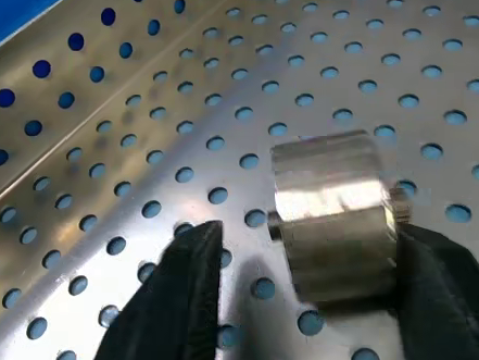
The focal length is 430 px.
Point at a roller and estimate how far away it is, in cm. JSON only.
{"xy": [332, 214], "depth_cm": 8.9}
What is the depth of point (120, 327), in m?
0.07
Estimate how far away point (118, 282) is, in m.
0.12
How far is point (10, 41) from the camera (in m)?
0.13
